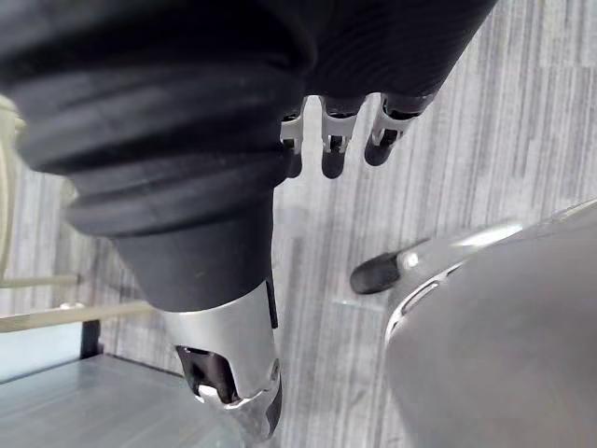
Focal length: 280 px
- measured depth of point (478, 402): 0.147 m.
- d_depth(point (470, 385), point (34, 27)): 0.117 m.
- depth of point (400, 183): 0.587 m.
